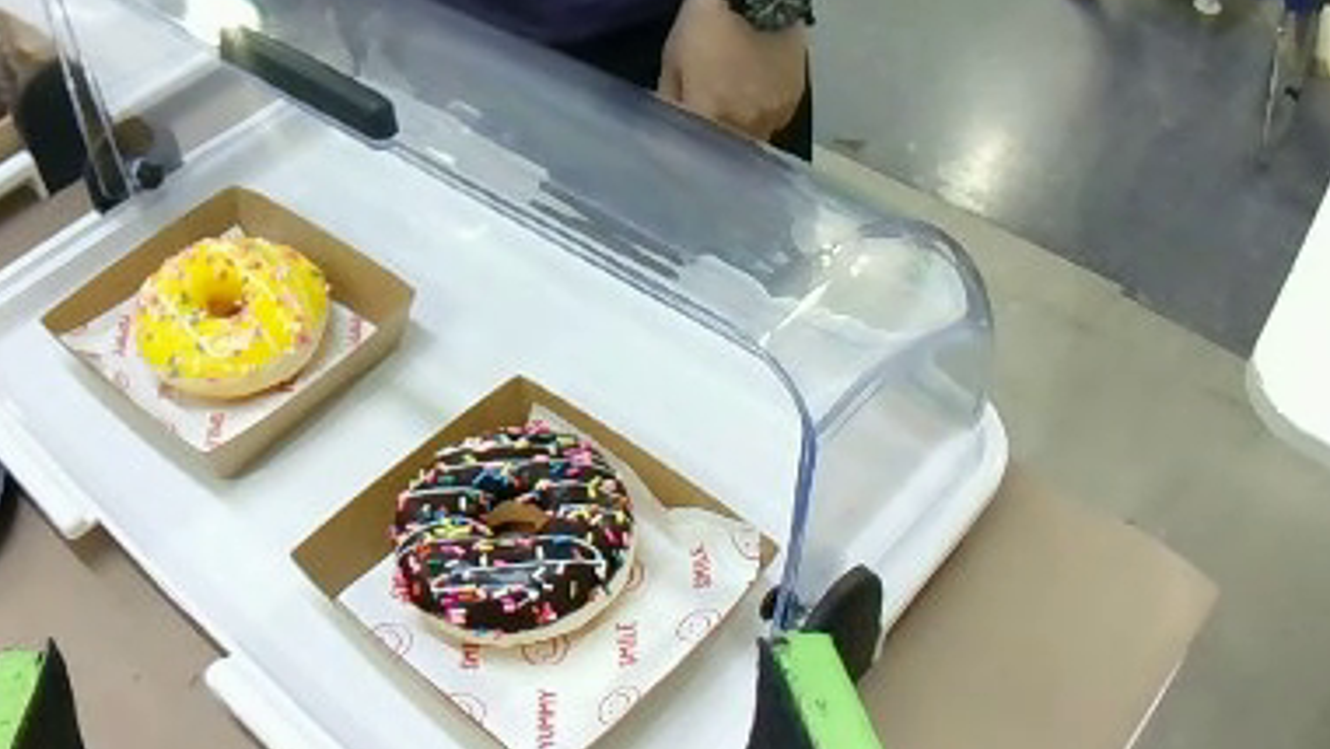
Question: Would you say the yellow donut is narrower than 8 inches?
Answer: yes

Question: Right or left? Which way must the yellow donut be moved for it to appear horizontally centred in the photo?
Answer: right

Question: Identify the direction, left or right, in which the square brown cardboard holder @ (365, 281) must move to be horizontally centred in the picture.
Answer: right

